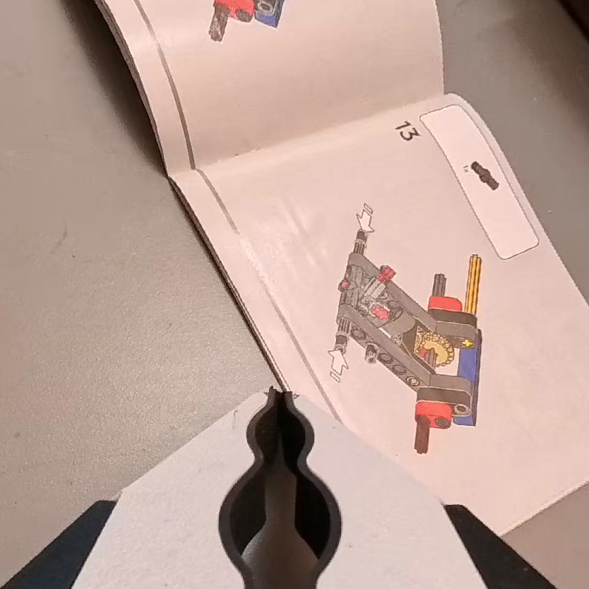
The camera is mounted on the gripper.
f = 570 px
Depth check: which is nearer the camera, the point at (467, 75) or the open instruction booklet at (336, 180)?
the open instruction booklet at (336, 180)
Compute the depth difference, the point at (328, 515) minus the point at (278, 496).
-0.050 metres
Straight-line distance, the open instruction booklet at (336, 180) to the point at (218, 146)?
0.037 metres
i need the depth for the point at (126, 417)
0.142 metres
